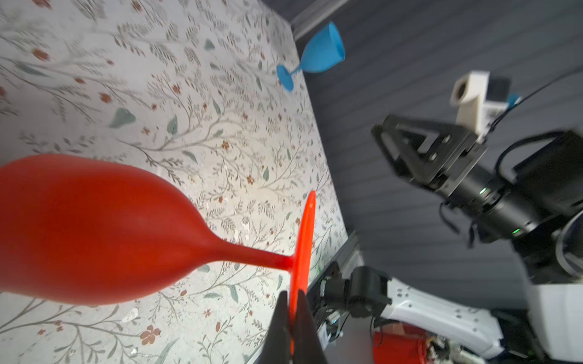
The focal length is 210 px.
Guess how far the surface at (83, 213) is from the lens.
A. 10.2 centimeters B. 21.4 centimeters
A
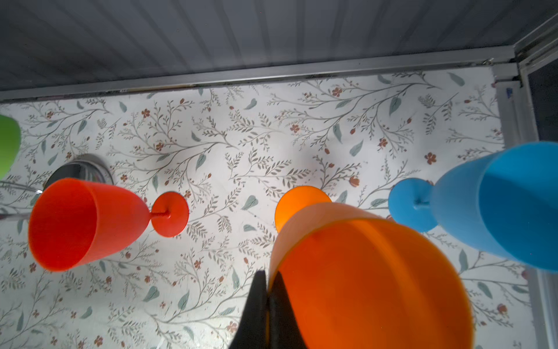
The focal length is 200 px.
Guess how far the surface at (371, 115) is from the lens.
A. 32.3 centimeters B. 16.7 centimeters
A
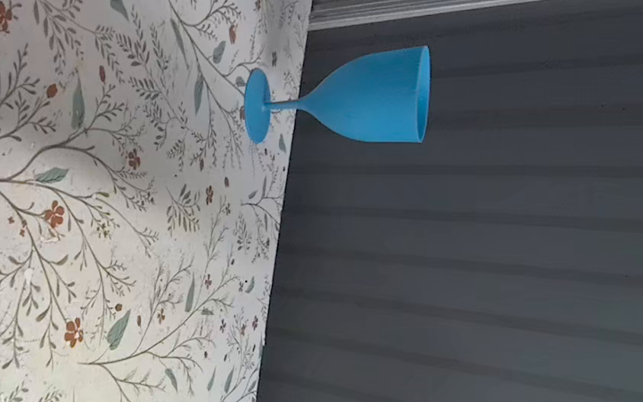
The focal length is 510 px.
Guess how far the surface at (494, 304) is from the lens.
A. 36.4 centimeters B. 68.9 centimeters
B
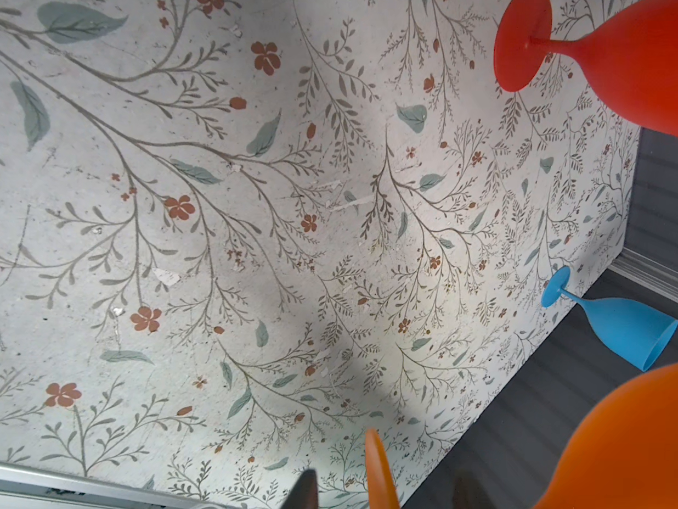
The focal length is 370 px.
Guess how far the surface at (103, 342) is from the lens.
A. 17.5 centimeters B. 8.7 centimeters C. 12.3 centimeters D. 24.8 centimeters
D
